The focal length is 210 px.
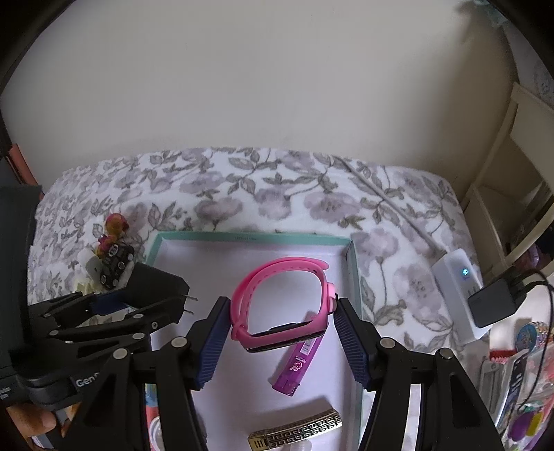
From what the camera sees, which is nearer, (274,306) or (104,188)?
(274,306)

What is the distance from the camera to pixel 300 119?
324 millimetres

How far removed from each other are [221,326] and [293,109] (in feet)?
1.144

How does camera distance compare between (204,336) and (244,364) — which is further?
(244,364)

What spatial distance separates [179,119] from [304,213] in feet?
1.085

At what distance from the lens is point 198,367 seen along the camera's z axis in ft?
0.216

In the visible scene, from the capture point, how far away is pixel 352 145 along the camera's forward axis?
342 mm

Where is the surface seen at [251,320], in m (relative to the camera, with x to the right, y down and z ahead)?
(-0.029, 0.075, 0.202)

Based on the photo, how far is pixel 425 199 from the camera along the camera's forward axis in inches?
11.44

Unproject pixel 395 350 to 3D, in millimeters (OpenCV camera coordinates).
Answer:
(45, 41, 67)

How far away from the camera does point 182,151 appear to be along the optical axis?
0.388m

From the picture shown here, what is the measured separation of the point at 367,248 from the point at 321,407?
0.185 m

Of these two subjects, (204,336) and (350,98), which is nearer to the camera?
(204,336)

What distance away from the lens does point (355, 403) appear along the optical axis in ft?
0.465

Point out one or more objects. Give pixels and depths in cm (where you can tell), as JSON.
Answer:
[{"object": "pink watch band", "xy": [277, 305]}, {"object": "patterned metal lighter", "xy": [298, 432]}, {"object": "black plug", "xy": [492, 304]}, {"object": "white power strip", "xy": [457, 295], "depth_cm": 17.8}, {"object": "adapter", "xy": [156, 288], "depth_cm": 14.0}, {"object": "purple lighter", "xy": [298, 363], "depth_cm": 16.7}]

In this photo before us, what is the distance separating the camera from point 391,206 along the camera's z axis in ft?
0.920

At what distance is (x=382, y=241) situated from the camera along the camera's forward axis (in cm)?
24.9

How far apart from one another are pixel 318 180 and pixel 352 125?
12.7cm
